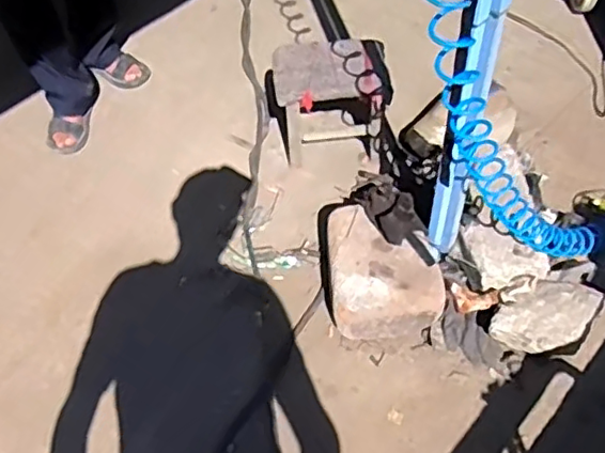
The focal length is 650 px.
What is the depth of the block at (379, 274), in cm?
143.1
